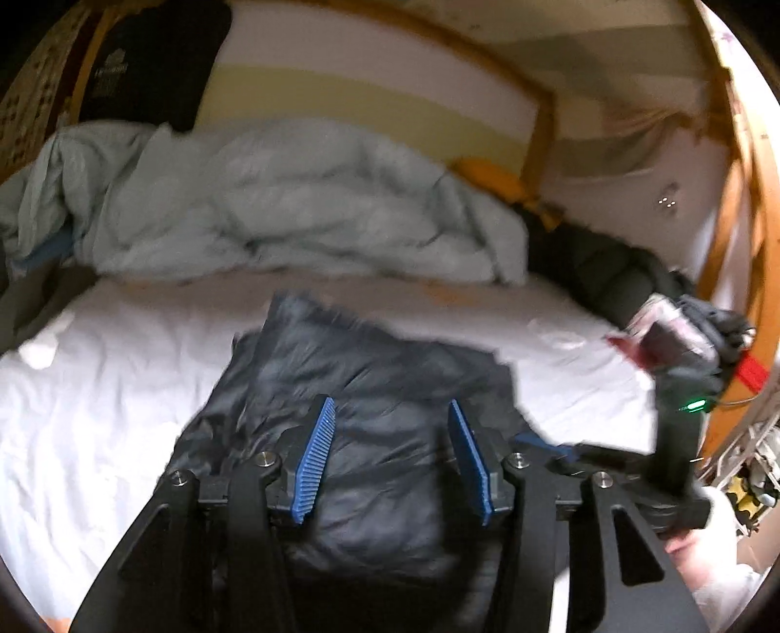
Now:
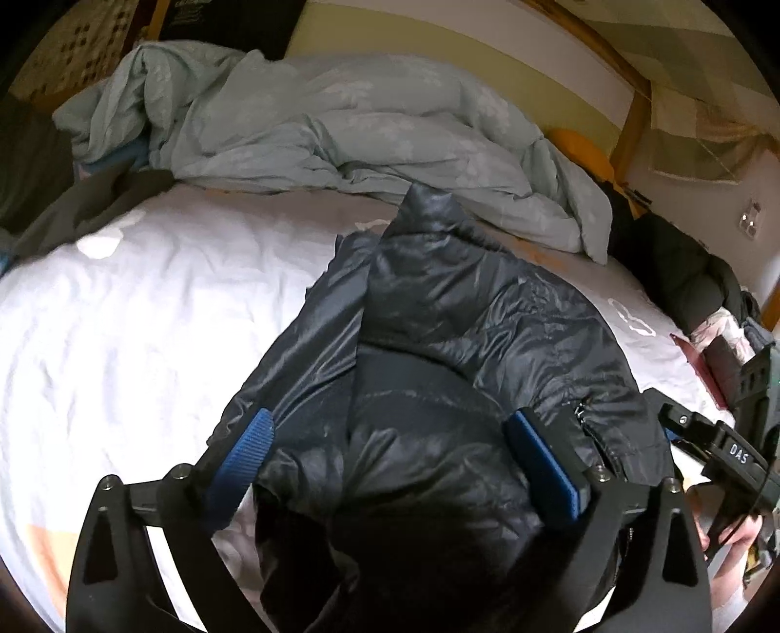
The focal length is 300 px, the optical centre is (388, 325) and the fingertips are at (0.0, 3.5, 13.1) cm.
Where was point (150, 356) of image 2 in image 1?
[100, 467]
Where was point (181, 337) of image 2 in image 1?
[121, 446]
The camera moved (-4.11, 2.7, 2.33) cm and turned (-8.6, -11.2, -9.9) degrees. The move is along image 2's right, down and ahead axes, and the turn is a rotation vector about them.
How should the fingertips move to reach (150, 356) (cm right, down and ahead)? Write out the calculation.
Same point in image 1: (100, 467)
Lens distortion: too large to triangulate
Estimated depth ~ 15.9 cm
Right of the camera ~ -16.4 cm
Down from the camera ~ 2.2 cm
Offset = (right, down, depth) - fingertips = (-16.4, 2.2, 15.9) - (0.0, 3.5, 13.1) = (-16.4, -1.3, 2.8) cm
Is that point where the fingertips would close? no
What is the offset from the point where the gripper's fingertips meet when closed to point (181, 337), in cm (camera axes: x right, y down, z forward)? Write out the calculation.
Same point in image 1: (121, 446)
Lens distortion: too large to triangulate
Estimated depth ~ 18.1 cm
Right of the camera ~ -15.1 cm
Down from the camera ~ 0.9 cm
Offset = (right, down, depth) - fingertips = (-15.1, 0.9, 18.1) - (0.0, 3.5, 13.1) = (-15.1, -2.6, 5.0) cm
Is that point where the fingertips would close? no
